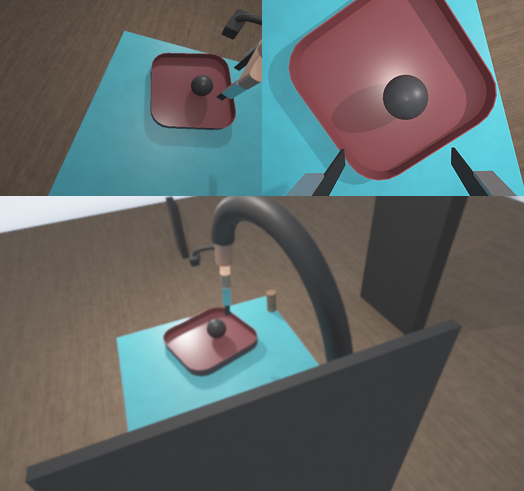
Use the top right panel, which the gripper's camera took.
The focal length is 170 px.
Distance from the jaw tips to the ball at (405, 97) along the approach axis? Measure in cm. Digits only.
7.1
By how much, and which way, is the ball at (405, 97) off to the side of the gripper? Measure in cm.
right 1.1
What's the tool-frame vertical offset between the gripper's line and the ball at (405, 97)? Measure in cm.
up 4.9
